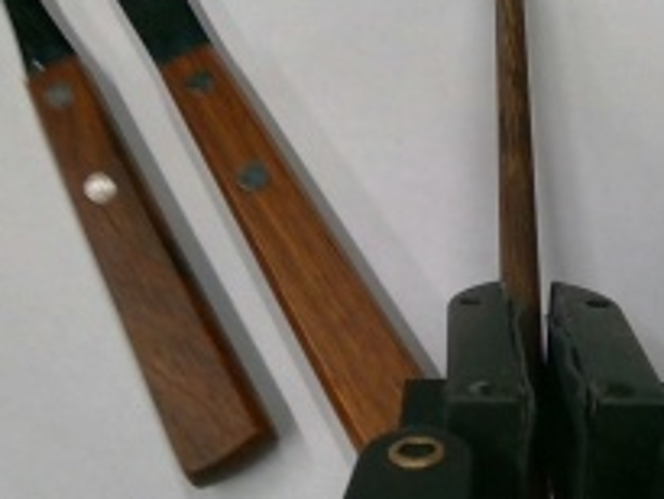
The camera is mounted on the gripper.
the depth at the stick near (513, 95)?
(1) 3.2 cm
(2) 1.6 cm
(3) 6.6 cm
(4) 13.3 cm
4
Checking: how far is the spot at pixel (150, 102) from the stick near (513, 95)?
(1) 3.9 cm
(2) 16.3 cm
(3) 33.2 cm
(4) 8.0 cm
4
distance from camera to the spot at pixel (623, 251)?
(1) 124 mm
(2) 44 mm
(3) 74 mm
1
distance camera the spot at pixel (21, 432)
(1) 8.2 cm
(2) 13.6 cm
2
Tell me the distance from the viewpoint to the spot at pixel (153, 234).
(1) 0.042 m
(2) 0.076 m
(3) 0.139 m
3
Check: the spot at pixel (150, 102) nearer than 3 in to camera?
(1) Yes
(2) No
2
